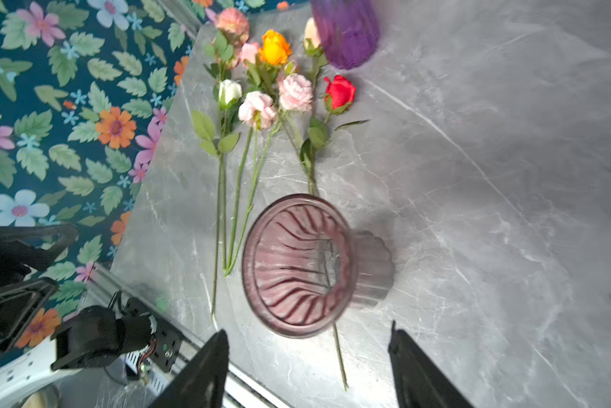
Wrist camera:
Query: The purple vase located at (345,20) — depth?
Result: 378 mm
Query: Ignore everything else; how wide is the yellow rose?
Result: 59 mm
Query: Give the depth of the yellow rose relative to the camera.
Result: 511 mm
Query: Find the distance between the yellow rose located at (274,52) and the purple vase located at (345,20).
Result: 189 mm
